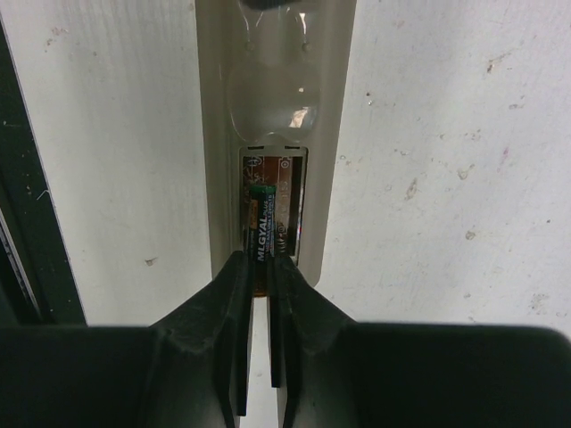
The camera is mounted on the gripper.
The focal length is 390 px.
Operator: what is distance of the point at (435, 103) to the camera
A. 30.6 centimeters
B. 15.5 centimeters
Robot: B. 15.5 centimeters
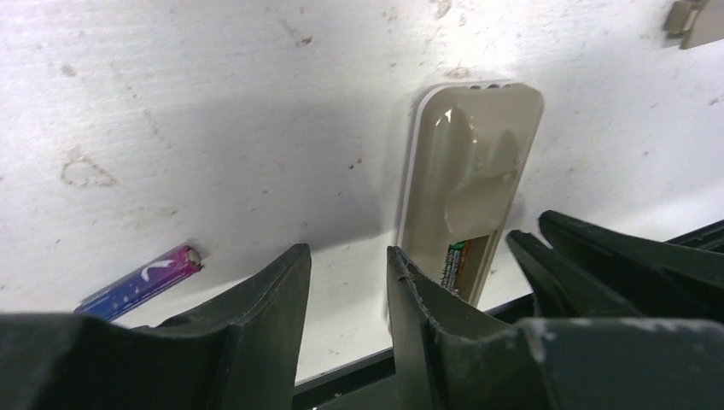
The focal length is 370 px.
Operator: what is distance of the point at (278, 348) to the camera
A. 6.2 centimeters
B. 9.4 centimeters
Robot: B. 9.4 centimeters
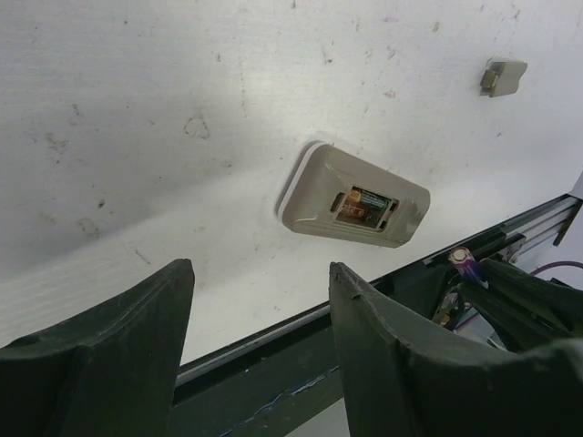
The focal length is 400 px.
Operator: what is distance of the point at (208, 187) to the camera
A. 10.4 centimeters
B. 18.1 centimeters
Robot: B. 18.1 centimeters
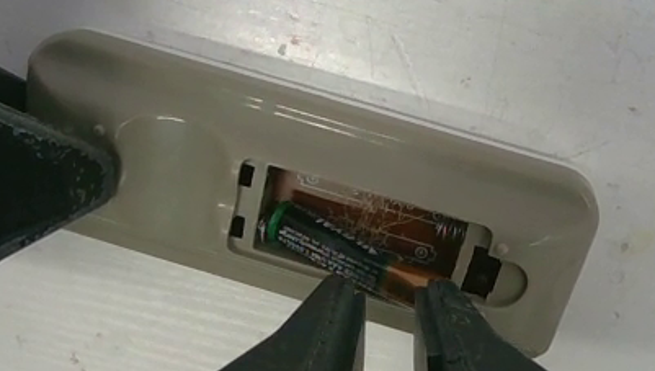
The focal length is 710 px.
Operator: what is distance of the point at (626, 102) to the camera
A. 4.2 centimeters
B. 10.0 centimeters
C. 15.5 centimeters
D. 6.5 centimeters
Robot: C. 15.5 centimeters
